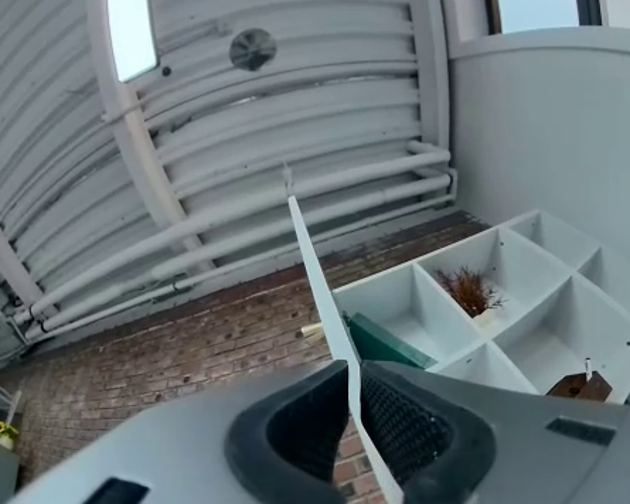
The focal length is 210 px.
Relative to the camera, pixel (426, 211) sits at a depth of 147.6 centimeters.
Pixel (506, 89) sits 68.0 centimeters from the camera.
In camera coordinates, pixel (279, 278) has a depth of 125.1 centimeters.
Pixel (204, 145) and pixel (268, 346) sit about 119.4 centimeters from each other.
